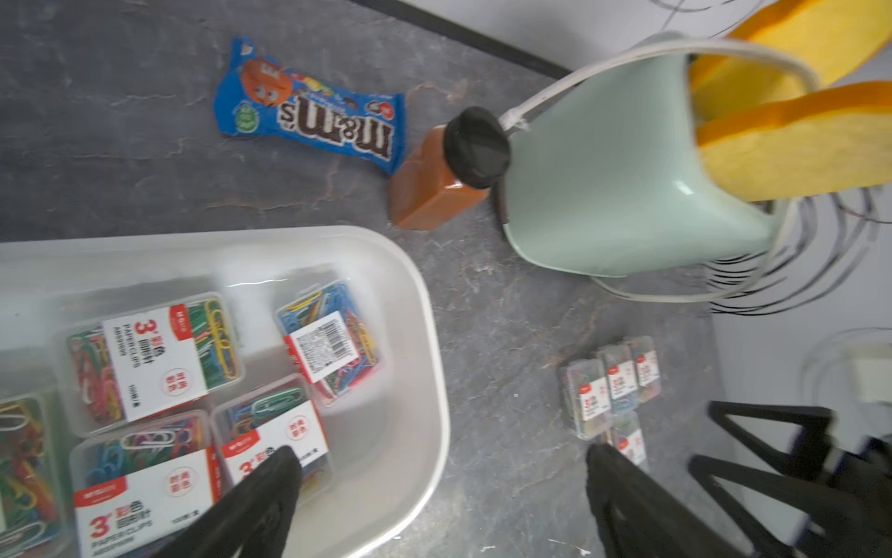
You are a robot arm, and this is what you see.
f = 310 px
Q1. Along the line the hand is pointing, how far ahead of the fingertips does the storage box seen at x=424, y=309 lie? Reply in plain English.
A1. Looks like 10.4 cm.

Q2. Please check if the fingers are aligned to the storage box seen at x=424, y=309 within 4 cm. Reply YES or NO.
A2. YES

